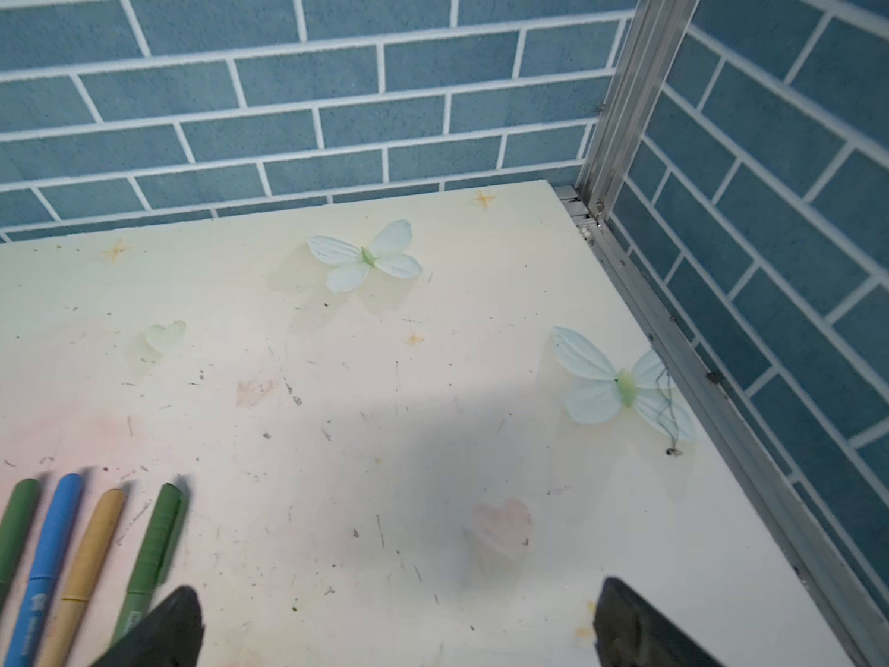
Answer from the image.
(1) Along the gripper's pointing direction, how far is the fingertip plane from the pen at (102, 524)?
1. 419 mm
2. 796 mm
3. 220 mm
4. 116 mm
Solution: 4
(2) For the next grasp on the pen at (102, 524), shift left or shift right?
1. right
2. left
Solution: 2
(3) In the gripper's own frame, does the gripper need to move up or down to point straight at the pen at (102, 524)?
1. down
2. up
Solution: 1
